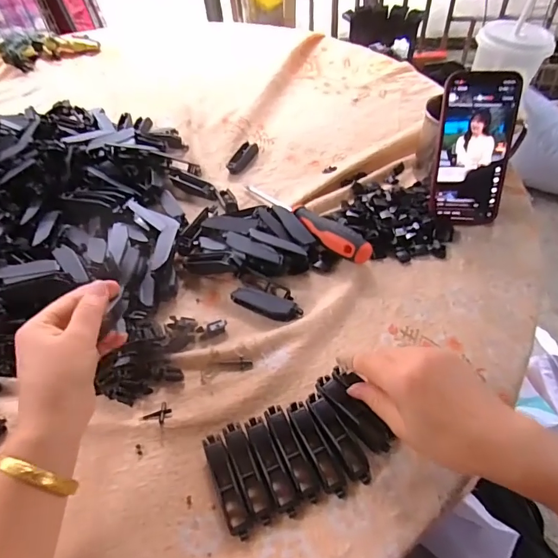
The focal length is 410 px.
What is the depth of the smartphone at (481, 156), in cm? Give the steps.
Edge pixels: (486, 70), (463, 223)
Physical span parallel to the image plane ≈ 16.9 cm
Span in the image = √((486 − 463)² + (223 − 70)²) = 155 px
Depth = focal length × physical span ÷ span in the image = 410 × 16.9 ÷ 155 = 44.7 cm
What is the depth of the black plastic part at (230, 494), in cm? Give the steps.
Edge pixels: (209, 435), (244, 538)
Physical span parallel to the image plane ≈ 8.2 cm
Span in the image = √((244 − 209)² + (538 − 435)²) = 109 px
Depth = focal length × physical span ÷ span in the image = 410 × 8.2 ÷ 109 = 30.8 cm
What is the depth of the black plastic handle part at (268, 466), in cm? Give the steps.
Edge pixels: (250, 419), (293, 513)
Physical span parallel to the image plane ≈ 8.0 cm
Span in the image = √((293 − 250)² + (513 − 419)²) = 103 px
Depth = focal length × physical span ÷ span in the image = 410 × 8.0 ÷ 103 = 31.8 cm
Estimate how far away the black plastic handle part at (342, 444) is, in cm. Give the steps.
Edge pixels: (313, 393), (367, 483)
Physical span parallel to the image plane ≈ 8.4 cm
Span in the image = √((367 − 313)² + (483 − 393)²) = 105 px
Depth = focal length × physical span ÷ span in the image = 410 × 8.4 ÷ 105 = 32.8 cm
